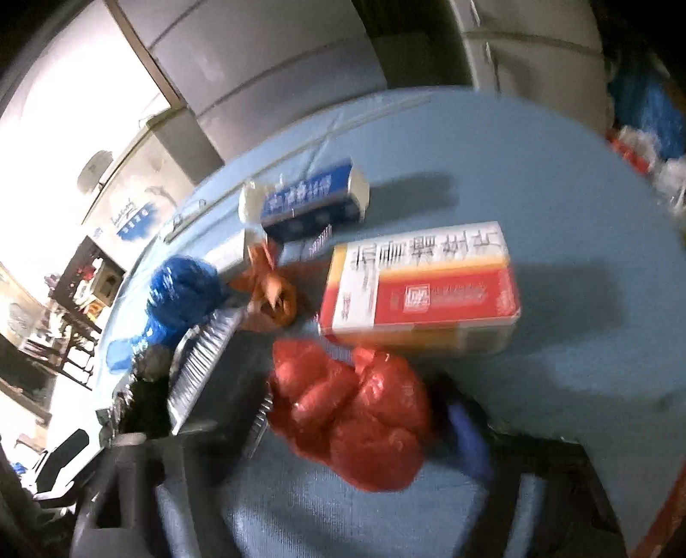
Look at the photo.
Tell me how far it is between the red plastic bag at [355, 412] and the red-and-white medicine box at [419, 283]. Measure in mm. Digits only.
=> 55
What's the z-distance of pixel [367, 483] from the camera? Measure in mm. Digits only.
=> 78
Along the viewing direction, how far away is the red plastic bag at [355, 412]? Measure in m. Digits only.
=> 0.088
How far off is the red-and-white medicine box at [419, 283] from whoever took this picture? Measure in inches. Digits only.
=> 4.0
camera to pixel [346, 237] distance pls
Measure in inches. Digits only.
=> 8.1
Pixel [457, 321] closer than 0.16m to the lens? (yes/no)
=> yes
